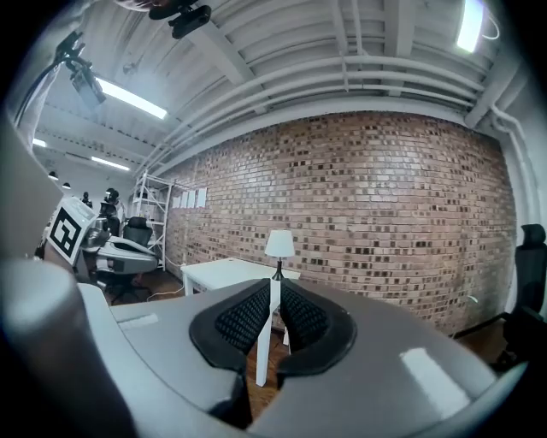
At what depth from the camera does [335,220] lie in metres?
1.031

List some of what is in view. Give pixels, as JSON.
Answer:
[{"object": "white table leg", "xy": [265, 342]}]

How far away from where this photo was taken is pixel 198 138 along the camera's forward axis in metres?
2.020

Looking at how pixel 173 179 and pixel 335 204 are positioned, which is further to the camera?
pixel 173 179

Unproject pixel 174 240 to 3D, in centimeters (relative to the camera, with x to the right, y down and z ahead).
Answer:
(-187.3, 47.2, 202.9)

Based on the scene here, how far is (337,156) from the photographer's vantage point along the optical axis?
3.524 feet

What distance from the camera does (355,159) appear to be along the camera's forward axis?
3.301ft

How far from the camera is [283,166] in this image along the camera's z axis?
4.226 ft

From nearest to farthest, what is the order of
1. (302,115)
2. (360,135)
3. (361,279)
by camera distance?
(361,279) → (360,135) → (302,115)

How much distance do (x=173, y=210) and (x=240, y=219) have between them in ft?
5.879

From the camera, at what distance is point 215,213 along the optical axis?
5.284 feet

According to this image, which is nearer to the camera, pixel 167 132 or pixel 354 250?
pixel 354 250

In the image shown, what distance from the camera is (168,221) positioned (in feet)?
7.249

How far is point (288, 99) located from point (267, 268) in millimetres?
1994

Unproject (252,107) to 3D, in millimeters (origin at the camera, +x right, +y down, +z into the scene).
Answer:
(-276, -1307, 1282)

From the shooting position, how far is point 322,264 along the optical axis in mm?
1027

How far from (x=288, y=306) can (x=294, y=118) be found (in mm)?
1727

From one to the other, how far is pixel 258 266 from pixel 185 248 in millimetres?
1461
